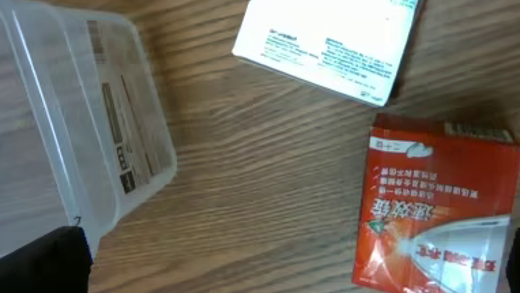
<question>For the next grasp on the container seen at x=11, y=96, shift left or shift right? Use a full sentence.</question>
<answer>The side of the gripper that the container seen at x=11, y=96 is on is the left.</answer>
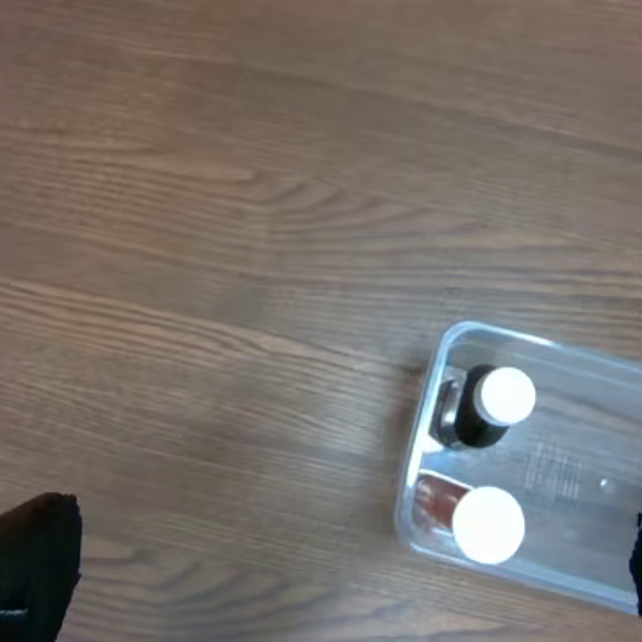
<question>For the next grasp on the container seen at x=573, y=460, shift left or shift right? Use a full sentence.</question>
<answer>The side of the gripper that the container seen at x=573, y=460 is on is the right.</answer>
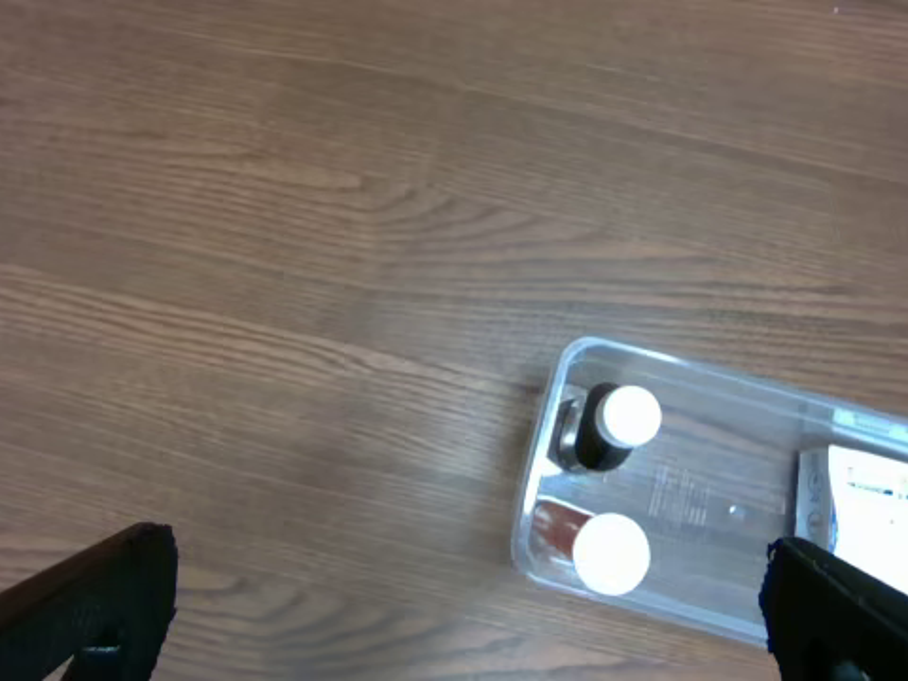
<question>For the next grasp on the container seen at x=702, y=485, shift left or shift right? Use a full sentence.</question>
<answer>The side of the gripper that the container seen at x=702, y=485 is on is the right.</answer>
